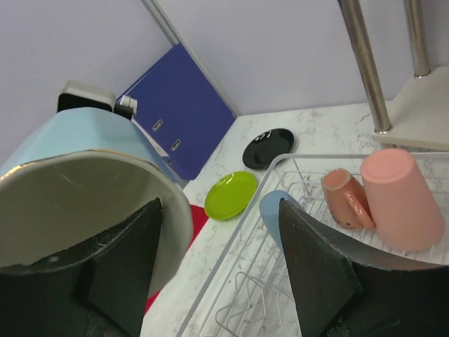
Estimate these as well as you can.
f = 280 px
- In a vertically flipped version of this photo, is the salmon-pink cup seen at x=400, y=201 on the right or left?
= right
- For a narrow frame that holds only half the photo, left or right, which half should go in so the salmon-pink cup seen at x=400, y=201 is excluded?
= left
